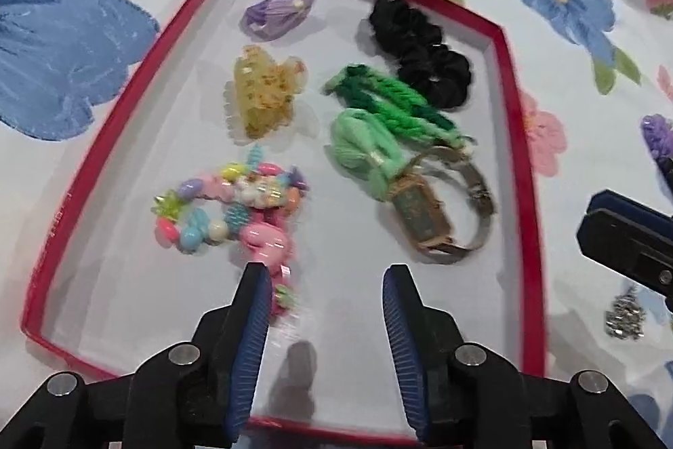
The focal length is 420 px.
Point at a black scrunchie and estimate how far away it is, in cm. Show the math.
Position in the image: (430, 68)
Opposite edges: (372, 11), (467, 95)
Size in the image = sqrt((467 - 372)**2 + (95 - 11)**2) = 127 px
True size ~ 8.2 cm
Depth = focal length * true size / size in the image = 420 * 8.2 / 127 = 27.1 cm
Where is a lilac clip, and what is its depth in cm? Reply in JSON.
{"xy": [276, 16], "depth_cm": 23.4}
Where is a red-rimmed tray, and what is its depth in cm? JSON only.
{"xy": [110, 298], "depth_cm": 14.0}
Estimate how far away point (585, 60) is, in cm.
36.9
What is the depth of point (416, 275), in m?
0.191
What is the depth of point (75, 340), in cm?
12.7
